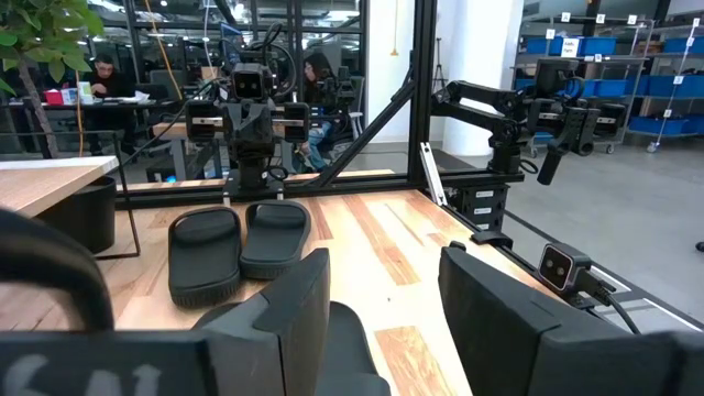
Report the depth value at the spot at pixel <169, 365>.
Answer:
Roughly 1.4 in.
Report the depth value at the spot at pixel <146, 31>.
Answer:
Roughly 145.7 in.
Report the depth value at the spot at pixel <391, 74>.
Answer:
Roughly 188.4 in.
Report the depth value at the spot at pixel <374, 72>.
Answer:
Roughly 185.8 in.
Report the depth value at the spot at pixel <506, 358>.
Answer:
Roughly 2.7 in.
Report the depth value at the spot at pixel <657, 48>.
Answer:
Roughly 176.9 in.
